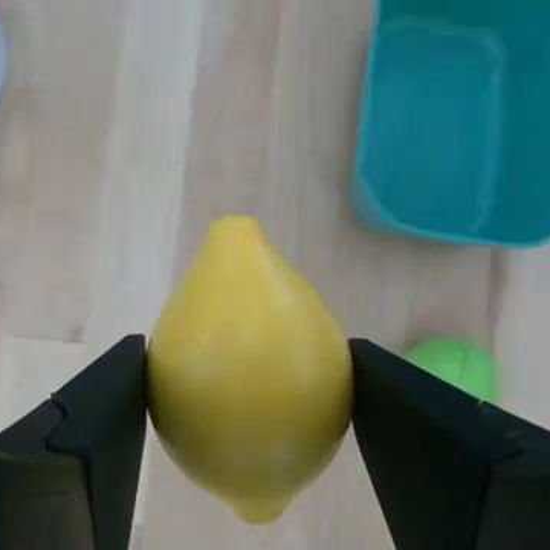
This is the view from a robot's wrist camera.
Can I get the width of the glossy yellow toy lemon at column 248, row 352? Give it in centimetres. ~4.1 cm
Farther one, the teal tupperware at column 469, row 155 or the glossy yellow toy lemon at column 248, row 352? The teal tupperware
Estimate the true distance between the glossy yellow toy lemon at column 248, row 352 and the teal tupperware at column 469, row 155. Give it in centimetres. ~26.8 cm
